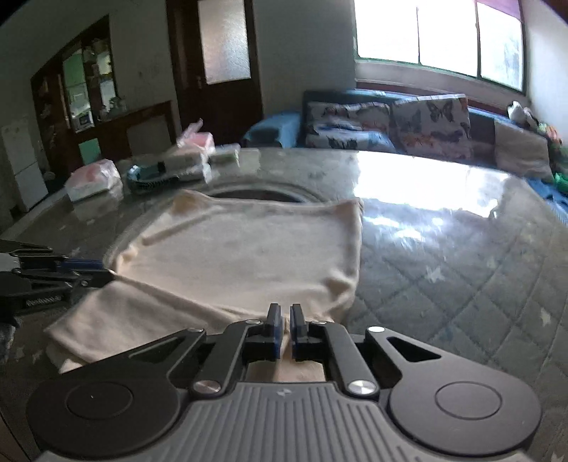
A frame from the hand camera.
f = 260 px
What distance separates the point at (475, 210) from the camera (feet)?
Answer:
1 ft
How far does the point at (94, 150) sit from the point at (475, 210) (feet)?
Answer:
12 ft
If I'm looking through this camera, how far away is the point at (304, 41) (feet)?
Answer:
5 ft
